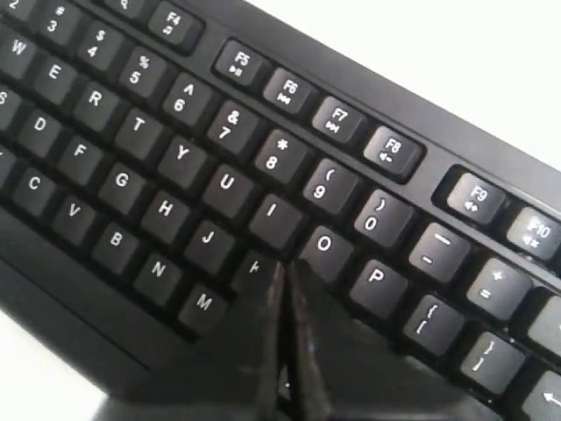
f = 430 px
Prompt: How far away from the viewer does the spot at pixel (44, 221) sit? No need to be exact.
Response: 16 cm

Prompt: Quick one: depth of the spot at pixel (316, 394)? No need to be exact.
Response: 6 cm

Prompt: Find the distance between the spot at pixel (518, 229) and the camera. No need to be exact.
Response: 13 cm

